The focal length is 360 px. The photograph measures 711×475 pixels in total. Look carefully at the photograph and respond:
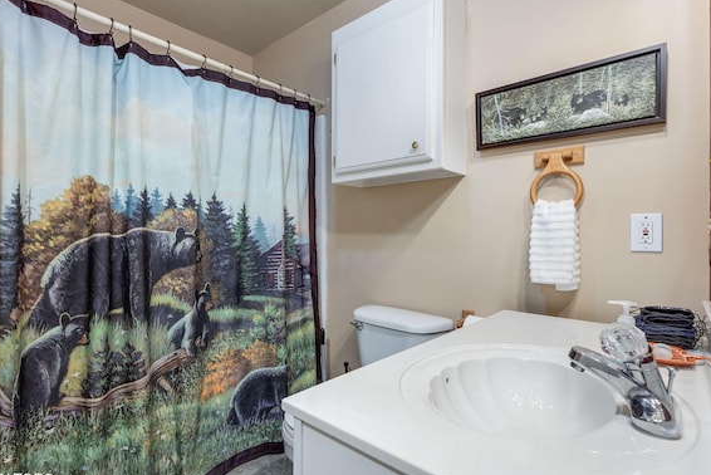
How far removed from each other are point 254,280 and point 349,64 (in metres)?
1.10

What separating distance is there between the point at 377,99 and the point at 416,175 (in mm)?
354

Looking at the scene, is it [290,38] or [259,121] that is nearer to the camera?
[259,121]

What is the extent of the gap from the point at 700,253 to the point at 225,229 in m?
1.69

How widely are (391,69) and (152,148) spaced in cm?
100

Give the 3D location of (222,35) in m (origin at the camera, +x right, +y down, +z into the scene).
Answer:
(-0.86, -1.30, 2.25)

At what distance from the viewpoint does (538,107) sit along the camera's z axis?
1.32 meters

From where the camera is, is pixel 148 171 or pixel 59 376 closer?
pixel 59 376

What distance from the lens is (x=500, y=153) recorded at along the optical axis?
1428mm

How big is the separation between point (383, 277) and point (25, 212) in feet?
4.63

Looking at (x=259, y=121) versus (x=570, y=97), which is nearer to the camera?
(x=570, y=97)

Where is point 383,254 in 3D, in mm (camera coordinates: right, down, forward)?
(138, 85, 1801)

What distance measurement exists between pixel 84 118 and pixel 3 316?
688 millimetres

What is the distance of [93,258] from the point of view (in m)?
1.24

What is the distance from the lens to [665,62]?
1.11m

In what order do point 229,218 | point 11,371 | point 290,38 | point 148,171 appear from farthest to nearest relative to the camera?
1. point 290,38
2. point 229,218
3. point 148,171
4. point 11,371

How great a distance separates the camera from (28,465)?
1.10m

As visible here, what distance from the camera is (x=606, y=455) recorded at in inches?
19.6

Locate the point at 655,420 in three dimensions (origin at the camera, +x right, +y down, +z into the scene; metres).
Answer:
(0.45, 0.28, 0.56)

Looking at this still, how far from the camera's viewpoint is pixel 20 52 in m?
1.08

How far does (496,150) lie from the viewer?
1435 mm

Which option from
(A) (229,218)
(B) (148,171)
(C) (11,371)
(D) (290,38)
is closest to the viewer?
(C) (11,371)

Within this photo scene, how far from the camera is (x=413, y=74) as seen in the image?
4.54ft
